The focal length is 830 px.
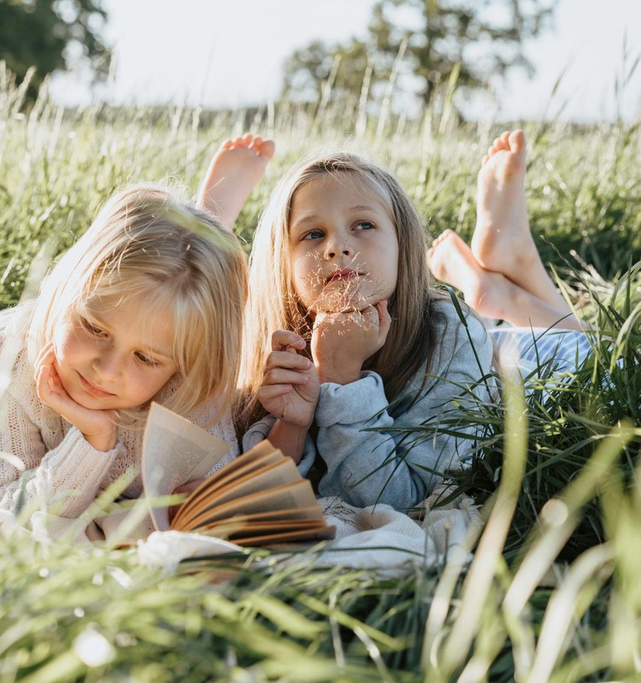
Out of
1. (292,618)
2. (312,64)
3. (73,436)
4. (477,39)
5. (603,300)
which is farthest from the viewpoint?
(312,64)

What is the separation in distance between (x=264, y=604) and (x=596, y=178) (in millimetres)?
4457

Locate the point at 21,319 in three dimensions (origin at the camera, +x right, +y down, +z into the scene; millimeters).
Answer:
(-768, -56, 2123)

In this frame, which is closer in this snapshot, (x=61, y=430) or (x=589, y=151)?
(x=61, y=430)

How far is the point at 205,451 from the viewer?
176 cm

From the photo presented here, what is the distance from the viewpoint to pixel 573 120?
20.7 feet

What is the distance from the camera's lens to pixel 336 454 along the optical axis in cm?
220

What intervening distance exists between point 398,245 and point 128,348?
3.45 ft

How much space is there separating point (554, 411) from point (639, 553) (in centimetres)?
83

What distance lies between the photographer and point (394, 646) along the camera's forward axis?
43.3 inches

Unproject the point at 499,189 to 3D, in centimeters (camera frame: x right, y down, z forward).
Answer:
(73, -62, 338)

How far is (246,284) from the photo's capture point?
86.7 inches

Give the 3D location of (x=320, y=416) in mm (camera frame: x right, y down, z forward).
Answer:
(-1, 200, 2205)

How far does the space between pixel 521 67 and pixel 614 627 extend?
135 ft

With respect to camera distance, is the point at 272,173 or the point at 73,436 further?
the point at 272,173

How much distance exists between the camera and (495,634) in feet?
3.65

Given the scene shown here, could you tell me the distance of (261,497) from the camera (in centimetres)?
146

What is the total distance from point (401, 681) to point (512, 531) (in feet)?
2.25

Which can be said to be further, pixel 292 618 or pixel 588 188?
pixel 588 188

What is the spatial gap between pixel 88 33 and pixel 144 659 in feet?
125

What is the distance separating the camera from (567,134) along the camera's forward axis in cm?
573

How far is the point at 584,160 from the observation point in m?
5.64

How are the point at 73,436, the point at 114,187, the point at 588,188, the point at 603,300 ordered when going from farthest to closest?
the point at 588,188 > the point at 114,187 > the point at 603,300 > the point at 73,436
